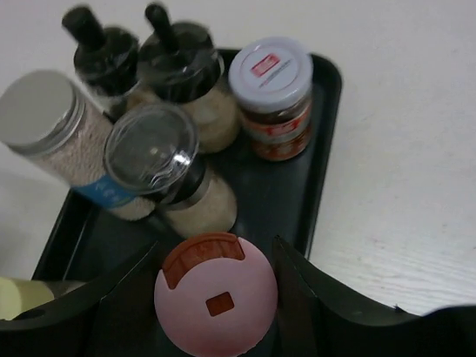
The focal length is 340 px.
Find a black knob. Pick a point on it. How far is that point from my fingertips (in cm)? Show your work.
Where the fingertips would meet: pixel (218, 247), depth ≈ 14.9 cm
Black knob: pixel (80, 22), depth ≈ 24.2 cm
Forward = object depth − fingertip depth = 24.2 − 14.9 = 9.3 cm
Right of the fingertips ≈ -10.2 cm
Down from the fingertips ≈ -14.9 cm
Distance = √(forward² + right² + down²) = √(9.3² + (-10.2)² + (-14.9)²) = 20.3 cm
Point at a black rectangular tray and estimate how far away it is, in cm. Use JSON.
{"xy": [277, 193], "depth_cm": 31.7}
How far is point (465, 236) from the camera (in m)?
0.272
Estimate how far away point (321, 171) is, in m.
0.294
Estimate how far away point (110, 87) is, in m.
0.278
